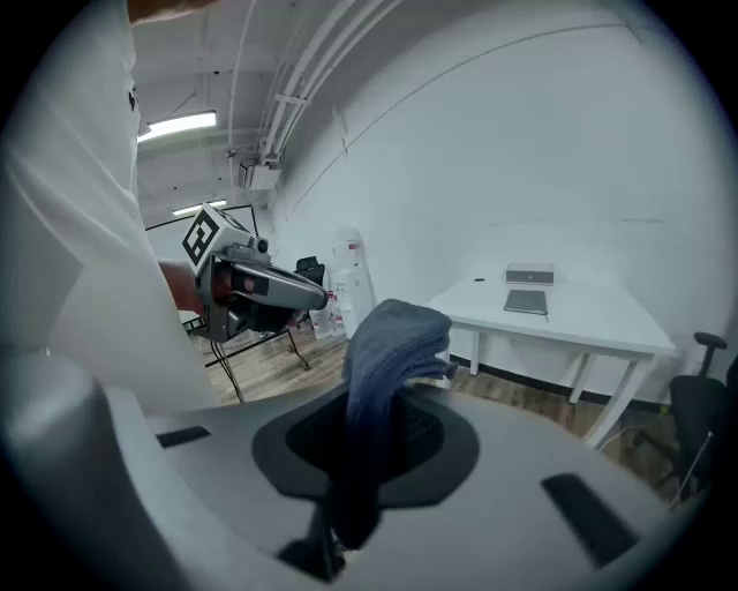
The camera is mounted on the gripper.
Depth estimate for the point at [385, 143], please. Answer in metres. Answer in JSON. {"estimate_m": 1.094}
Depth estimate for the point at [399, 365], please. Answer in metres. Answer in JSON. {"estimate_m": 0.088}
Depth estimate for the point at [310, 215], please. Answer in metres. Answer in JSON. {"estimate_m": 2.361}
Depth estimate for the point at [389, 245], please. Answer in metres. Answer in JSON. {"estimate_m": 1.444}
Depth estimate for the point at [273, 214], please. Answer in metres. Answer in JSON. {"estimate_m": 3.923}
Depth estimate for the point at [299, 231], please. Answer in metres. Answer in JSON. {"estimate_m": 2.896}
